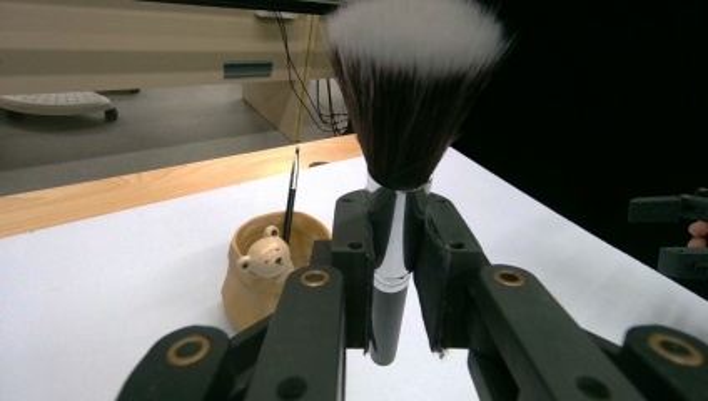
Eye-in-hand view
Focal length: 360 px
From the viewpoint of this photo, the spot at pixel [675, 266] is 0.27 m away.
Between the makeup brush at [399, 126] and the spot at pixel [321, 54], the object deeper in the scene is the spot at pixel [321, 54].
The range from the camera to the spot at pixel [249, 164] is 0.53 m.
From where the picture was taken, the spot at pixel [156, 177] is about 0.46 m away.
